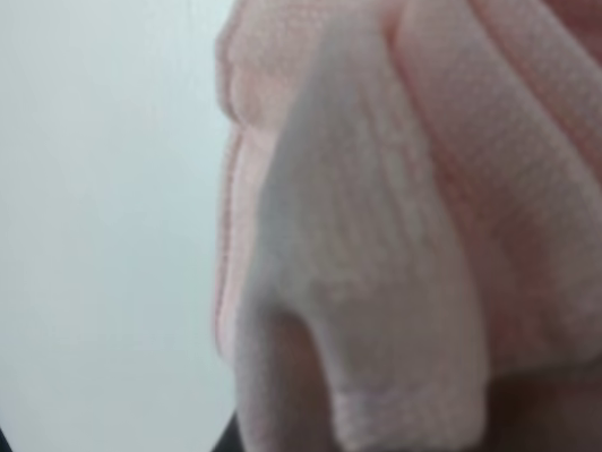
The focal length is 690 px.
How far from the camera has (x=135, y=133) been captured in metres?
0.230

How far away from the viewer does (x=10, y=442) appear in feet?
1.478

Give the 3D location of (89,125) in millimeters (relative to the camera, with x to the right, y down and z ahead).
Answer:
(-78, -37, 257)

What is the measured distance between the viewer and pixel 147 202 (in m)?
0.233

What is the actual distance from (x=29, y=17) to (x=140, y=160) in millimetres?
96

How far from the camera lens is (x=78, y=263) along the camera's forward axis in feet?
0.965

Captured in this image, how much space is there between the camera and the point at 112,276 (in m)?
0.269

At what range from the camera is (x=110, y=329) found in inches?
11.11

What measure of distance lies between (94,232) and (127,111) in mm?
64

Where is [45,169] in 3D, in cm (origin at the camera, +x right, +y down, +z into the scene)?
(-11.1, -2.5, 30.1)

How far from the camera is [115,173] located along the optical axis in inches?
9.75

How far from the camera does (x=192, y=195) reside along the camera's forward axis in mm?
209

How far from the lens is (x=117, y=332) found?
10.89 inches

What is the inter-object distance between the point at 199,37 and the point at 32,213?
0.176 m

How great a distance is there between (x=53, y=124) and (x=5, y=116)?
59 millimetres

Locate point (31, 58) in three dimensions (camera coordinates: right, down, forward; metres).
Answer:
(-0.112, -0.069, 0.288)
